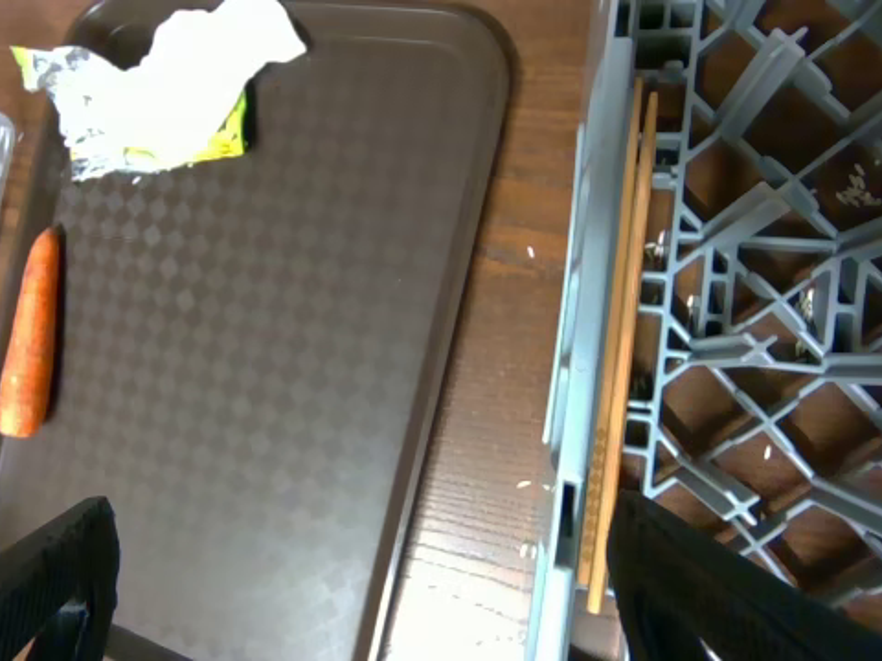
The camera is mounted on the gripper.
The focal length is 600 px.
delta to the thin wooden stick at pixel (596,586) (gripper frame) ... 0.104 meters to the right, 0.147 meters down, 0.124 meters forward
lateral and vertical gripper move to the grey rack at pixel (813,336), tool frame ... 0.196 meters to the right, 0.040 meters down
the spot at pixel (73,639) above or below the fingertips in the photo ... below
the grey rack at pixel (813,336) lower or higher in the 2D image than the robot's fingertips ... higher
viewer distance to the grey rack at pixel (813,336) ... 0.259 meters
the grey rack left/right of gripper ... right
